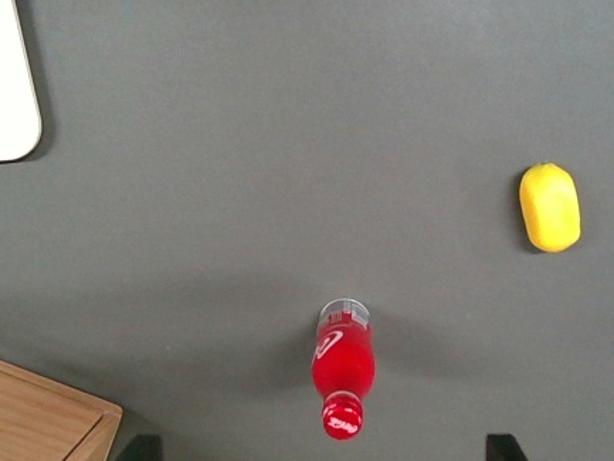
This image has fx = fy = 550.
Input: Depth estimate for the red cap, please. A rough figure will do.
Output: 37 cm
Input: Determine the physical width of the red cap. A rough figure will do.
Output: 3 cm
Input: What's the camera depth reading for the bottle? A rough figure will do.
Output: 43 cm
